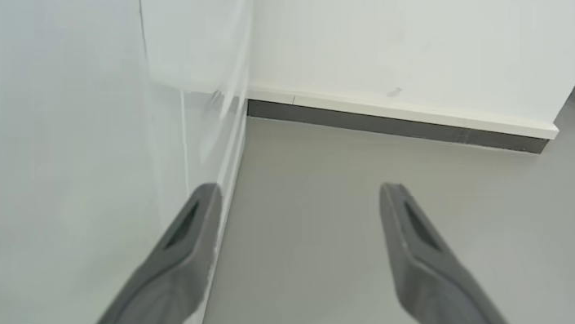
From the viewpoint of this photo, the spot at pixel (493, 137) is 35.4 inches away.
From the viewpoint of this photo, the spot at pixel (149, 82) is 8.0 inches away.
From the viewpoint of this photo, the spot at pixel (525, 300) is 23.8 inches away.
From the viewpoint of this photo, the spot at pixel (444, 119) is 34.4 inches away.
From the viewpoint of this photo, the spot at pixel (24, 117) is 8.5 inches away.
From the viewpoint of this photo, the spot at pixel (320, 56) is 32.8 inches away.
